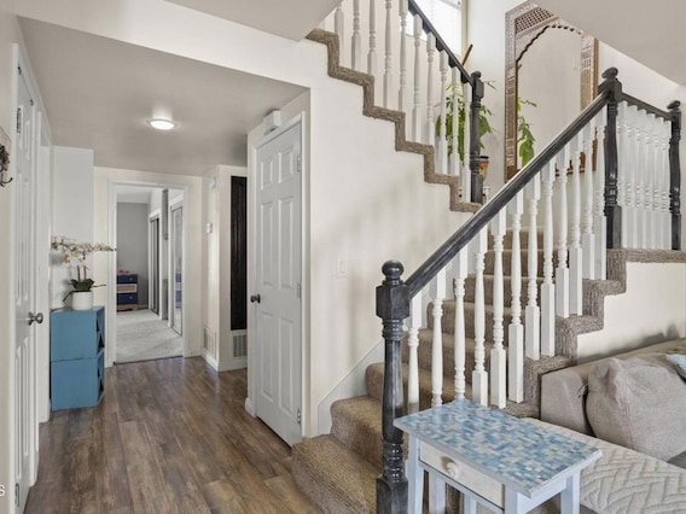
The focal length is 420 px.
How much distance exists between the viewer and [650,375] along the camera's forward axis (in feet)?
5.49

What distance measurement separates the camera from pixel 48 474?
7.77 ft

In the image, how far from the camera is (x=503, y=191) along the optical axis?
1867mm

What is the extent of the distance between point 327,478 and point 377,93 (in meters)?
3.11

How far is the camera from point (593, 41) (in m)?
3.32

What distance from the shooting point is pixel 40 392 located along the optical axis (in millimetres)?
3141

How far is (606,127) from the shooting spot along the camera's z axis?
2220 millimetres

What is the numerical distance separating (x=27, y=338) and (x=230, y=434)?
1.38m

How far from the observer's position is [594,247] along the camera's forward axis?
2.17 m

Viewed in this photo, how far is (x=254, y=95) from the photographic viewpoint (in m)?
2.63

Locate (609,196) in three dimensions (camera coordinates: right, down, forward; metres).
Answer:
(1.40, -0.32, 2.21)

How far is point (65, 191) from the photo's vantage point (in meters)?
3.81

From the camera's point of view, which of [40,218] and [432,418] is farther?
[40,218]

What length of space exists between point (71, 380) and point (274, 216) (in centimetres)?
219

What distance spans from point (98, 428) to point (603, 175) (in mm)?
3642

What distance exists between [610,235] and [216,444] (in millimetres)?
2662

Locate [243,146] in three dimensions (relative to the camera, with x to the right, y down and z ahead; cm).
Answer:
(-92, -102, 385)

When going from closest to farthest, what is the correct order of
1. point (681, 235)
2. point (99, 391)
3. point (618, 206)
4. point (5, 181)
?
point (5, 181), point (618, 206), point (681, 235), point (99, 391)

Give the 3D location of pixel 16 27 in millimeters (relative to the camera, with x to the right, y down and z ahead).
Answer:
(-1403, -988, 1775)

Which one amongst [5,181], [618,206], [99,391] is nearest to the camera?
[5,181]

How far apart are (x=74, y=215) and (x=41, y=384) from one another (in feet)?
4.99

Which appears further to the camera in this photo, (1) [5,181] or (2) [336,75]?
(2) [336,75]
